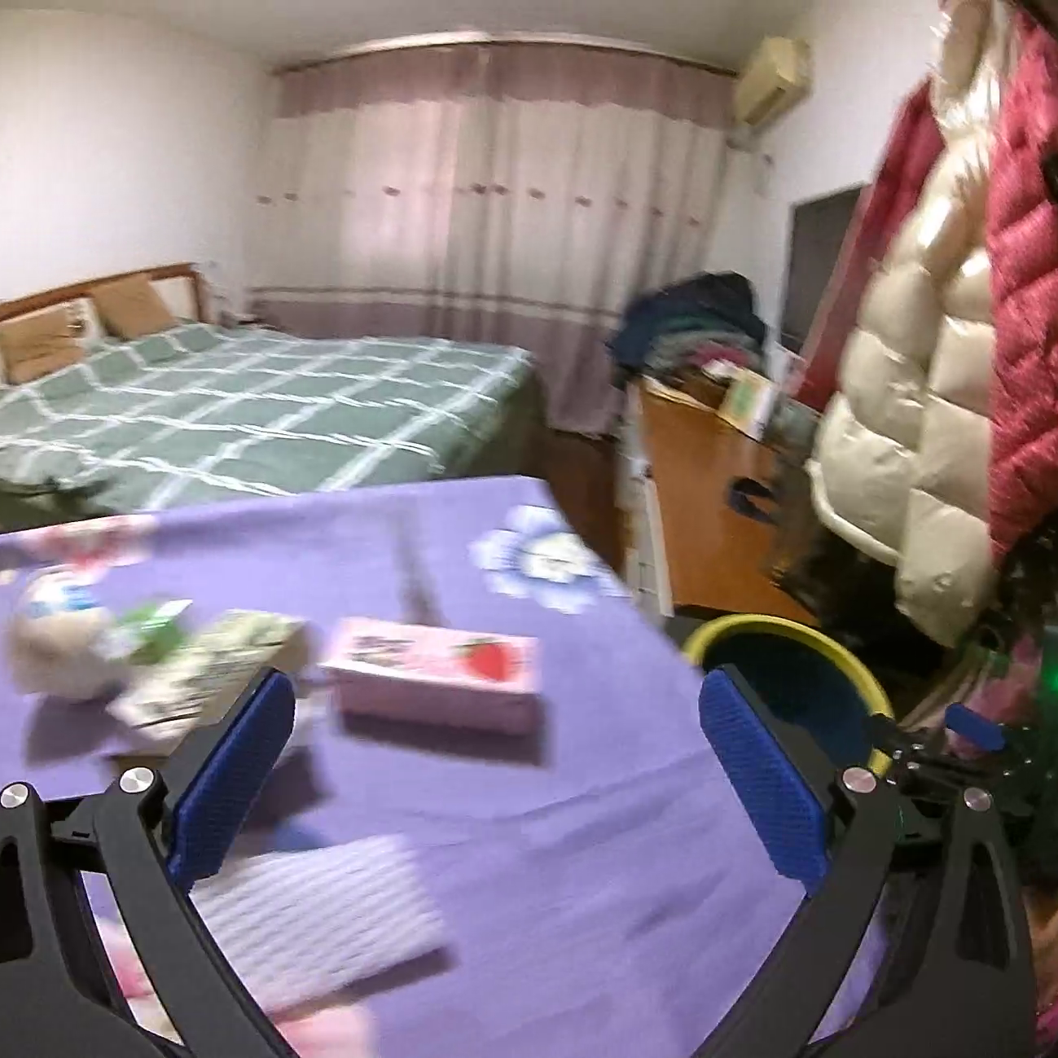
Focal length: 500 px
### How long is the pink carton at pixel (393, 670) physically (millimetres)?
The estimate for the length of the pink carton at pixel (393, 670) is 123 mm.

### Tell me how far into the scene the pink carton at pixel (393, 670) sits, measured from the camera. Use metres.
The camera sees the pink carton at pixel (393, 670) at a depth of 0.274 m.

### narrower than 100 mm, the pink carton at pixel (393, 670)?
Yes.

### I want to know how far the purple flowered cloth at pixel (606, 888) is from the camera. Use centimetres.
Seen from the camera, the purple flowered cloth at pixel (606, 888) lies at a depth of 20.1 cm.

